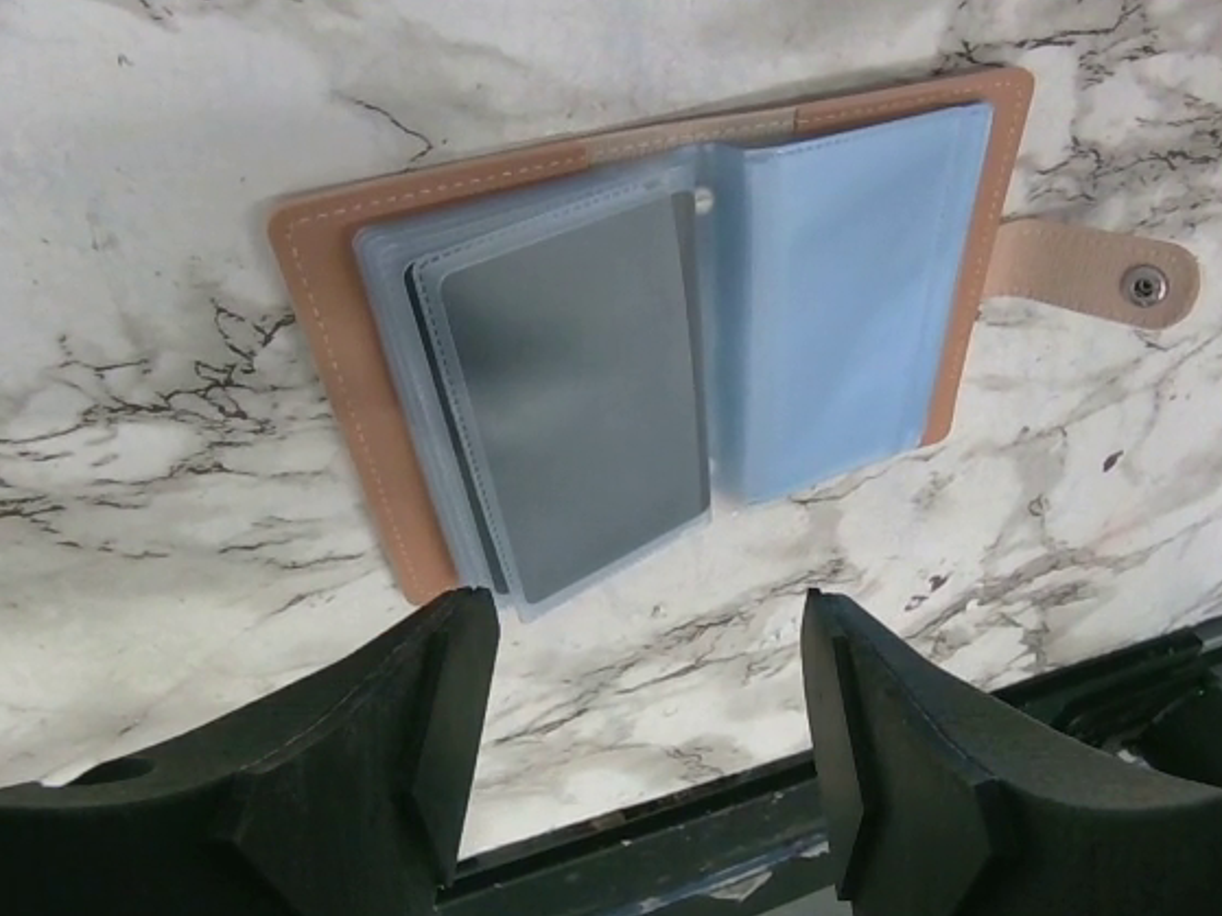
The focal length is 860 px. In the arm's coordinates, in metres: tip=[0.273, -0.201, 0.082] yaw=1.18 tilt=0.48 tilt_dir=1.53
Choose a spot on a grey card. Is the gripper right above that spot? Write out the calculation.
Grey card: pixel (582, 396)
Going straight down, the gripper lands at: (555, 460)
Offset right in the image ≈ 0.008 m
Offset up in the image ≈ 0.013 m
Image right, in the arm's axes = (cos(yaw), sin(yaw)) = (cos(1.18), sin(1.18)) = (0.381, 0.925)
Image up, in the arm's axes = (-sin(yaw), cos(yaw)) = (-0.925, 0.381)
Move = offset right · image right + offset up · image up = 0.008 · (0.381, 0.925) + 0.013 · (-0.925, 0.381) = (-0.009, 0.012) m
Goal = tip + move = (0.273, -0.201) + (-0.009, 0.012) = (0.264, -0.189) m
Length of the move = √((-0.009)² + 0.012²) = 0.015 m
Lined up (within 0.02 m)? 0.015 < 0.02, so yes
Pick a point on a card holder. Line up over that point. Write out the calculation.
Card holder: pixel (635, 342)
Going straight down, the gripper lands at: (555, 460)
Offset right in the image ≈ 0.020 m
Offset up in the image ≈ 0.022 m
Image right, in the arm's axes = (cos(yaw), sin(yaw)) = (cos(1.18), sin(1.18)) = (0.381, 0.925)
Image up, in the arm's axes = (-sin(yaw), cos(yaw)) = (-0.925, 0.381)
Move = offset right · image right + offset up · image up = 0.020 · (0.381, 0.925) + 0.022 · (-0.925, 0.381) = (-0.013, 0.027) m
Goal = tip + move = (0.273, -0.201) + (-0.013, 0.027) = (0.260, -0.174) m
Length of the move = √((-0.013)² + 0.027²) = 0.030 m
Lined up before moving (within 0.02 m)? 0.030 ≥ 0.02, so no
